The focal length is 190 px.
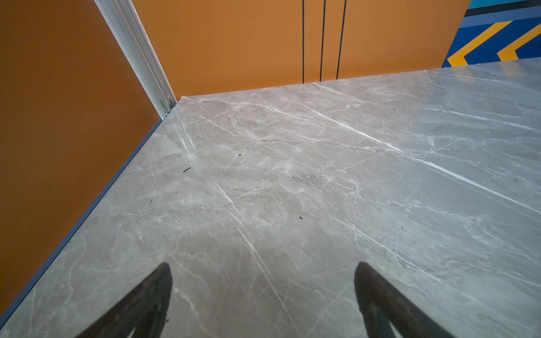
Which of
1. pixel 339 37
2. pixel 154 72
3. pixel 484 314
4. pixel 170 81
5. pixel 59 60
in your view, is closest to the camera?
pixel 484 314

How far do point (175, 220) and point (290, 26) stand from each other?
0.376 m

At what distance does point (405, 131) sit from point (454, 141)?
5.1cm

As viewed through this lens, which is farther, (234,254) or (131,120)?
(131,120)

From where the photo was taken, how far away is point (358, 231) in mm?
178

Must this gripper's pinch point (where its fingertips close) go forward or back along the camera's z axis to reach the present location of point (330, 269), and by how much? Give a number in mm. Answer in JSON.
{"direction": "forward", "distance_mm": 66}

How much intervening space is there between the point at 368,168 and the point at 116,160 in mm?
420

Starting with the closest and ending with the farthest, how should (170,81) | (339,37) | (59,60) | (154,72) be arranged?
(59,60)
(339,37)
(154,72)
(170,81)

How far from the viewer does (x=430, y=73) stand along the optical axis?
1.154ft

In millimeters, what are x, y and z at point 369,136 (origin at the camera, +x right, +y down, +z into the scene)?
(147, -37, 263)

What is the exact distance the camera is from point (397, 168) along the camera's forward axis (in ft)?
0.718

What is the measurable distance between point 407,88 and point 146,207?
1.454 ft

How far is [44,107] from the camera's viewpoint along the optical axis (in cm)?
25.3

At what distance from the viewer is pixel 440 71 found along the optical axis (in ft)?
1.152

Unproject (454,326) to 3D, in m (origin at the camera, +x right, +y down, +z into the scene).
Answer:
(0.127, 0.100, 0.127)

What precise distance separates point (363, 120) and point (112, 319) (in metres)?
0.323

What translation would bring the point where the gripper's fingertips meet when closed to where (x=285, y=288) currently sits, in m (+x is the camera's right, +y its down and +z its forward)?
(0.019, 0.043, 0.062)

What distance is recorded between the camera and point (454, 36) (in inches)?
13.91

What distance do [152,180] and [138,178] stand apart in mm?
26

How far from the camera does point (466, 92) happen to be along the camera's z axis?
11.66 inches

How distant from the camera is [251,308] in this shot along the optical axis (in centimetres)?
15.0

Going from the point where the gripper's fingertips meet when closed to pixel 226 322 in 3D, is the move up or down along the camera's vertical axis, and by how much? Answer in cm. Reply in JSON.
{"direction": "down", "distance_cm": 6.2}

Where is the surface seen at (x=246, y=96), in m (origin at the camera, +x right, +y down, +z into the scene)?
(-0.038, -0.138, 0.405)

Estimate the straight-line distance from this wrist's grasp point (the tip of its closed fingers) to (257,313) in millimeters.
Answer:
78

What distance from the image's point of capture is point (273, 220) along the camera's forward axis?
7.82 inches

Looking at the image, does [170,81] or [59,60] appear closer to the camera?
[59,60]

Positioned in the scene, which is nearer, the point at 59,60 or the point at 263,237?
the point at 263,237
